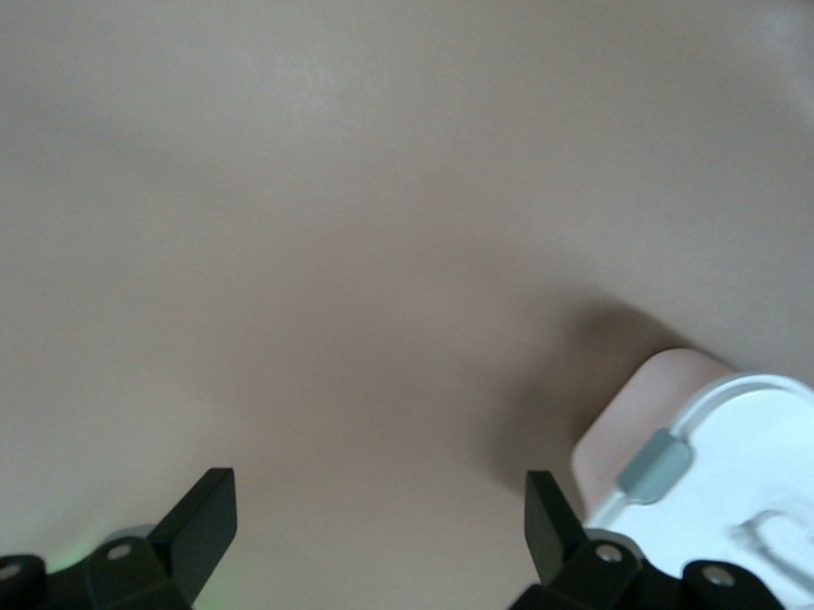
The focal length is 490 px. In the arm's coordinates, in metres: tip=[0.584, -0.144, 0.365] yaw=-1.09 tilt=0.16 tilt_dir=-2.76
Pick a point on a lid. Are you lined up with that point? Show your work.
Lid: at (719, 488)
Going straight down, the gripper lands at: (406, 284)
Error right in the picture: about 0.263 m
Error up in the picture: about -0.149 m
Picture right, in the arm's axes = (cos(yaw), sin(yaw)) = (cos(-1.09), sin(-1.09)) = (0.462, -0.887)
Picture up, in the arm's axes = (-sin(yaw), cos(yaw)) = (0.887, 0.462)
Move = error right * picture right + error up * picture up = 0.263 * (0.462, -0.887) + (-0.149) * (0.887, 0.462) = (-0.011, -0.302) m
Goal = tip + move = (0.584, -0.144) + (-0.011, -0.302) = (0.573, -0.446) m
Length of the move = sqrt((-0.011)^2 + (-0.302)^2) = 0.302 m
Lined up (within 0.02 m)? 0.302 >= 0.02, so no
